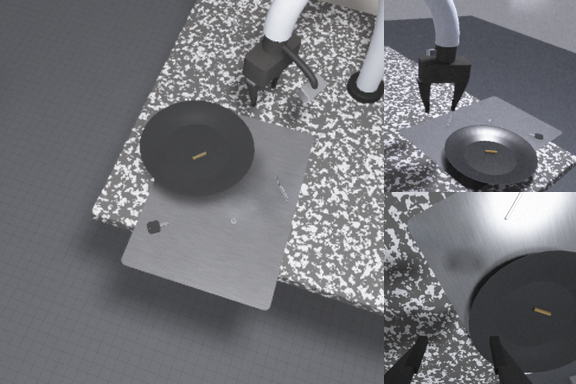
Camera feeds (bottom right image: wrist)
estimated depth of the plate at (531, 329) - 29.1 centimetres
sensor-to-spot at pixel (479, 199) distance - 19.8 centimetres
the spot at pixel (406, 243) depth estimate - 21.2 centimetres
d(the spot at pixel (389, 259), the plate at (531, 329)) - 29.6 centimetres
the spot at pixel (389, 259) range from camera - 21.9 centimetres
the spot at pixel (459, 287) depth estimate - 24.8 centimetres
farther of the spot at pixel (396, 343) and the spot at pixel (556, 228) - The spot at pixel (396, 343)
distance between the spot at pixel (568, 247) and the spot at pixel (396, 343) - 37.7 centimetres
